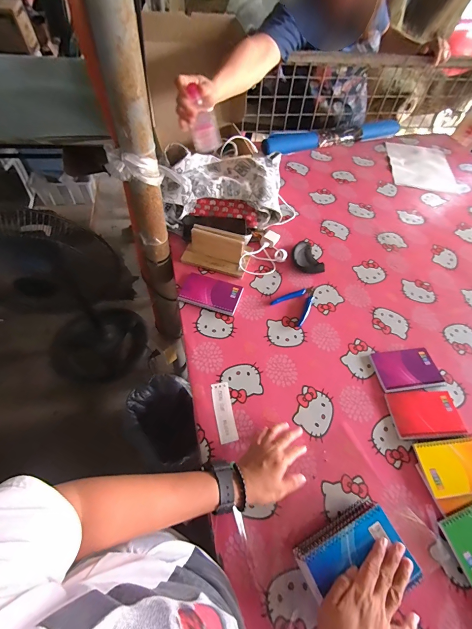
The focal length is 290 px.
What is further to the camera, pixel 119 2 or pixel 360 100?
pixel 360 100

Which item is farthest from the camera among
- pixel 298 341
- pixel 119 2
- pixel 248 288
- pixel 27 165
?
pixel 27 165

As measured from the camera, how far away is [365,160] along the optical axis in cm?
103.5

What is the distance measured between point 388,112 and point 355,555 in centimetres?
141.4

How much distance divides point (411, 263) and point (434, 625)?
2.298ft

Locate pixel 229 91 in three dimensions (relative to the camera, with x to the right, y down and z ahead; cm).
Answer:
(-1.6, -56.8, 72.8)

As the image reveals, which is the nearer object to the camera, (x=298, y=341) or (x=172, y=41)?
(x=298, y=341)

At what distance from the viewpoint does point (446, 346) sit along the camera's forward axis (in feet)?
2.06

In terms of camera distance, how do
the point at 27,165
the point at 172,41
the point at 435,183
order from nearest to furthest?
the point at 172,41, the point at 435,183, the point at 27,165

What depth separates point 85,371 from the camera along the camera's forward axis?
140.2 cm

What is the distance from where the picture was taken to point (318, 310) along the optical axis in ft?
2.16

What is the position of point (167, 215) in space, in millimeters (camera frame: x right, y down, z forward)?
(-180, -261, 756)

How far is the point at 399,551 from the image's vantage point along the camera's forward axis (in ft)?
1.23

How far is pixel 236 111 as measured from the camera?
941 mm

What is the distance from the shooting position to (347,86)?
3.409ft

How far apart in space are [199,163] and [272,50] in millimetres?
391

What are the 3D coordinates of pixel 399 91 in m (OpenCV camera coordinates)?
(0.611, -0.836, 1.071)

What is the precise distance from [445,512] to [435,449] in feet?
0.30

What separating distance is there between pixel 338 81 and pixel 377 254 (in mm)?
700

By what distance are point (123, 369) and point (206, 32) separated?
130.6 centimetres

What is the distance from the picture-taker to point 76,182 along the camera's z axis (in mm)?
1728

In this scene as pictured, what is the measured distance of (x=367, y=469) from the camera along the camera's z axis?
48.6 centimetres

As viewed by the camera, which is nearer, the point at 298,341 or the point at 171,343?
the point at 298,341
